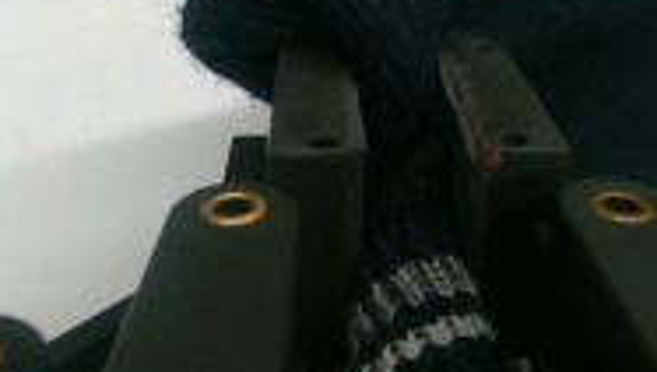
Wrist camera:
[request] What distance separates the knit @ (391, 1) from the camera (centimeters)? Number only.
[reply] 11.8
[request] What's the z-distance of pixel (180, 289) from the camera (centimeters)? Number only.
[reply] 6.8
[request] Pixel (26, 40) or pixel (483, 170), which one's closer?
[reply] pixel (483, 170)
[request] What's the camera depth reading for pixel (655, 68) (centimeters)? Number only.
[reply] 18.4
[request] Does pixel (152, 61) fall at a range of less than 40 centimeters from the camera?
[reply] Yes
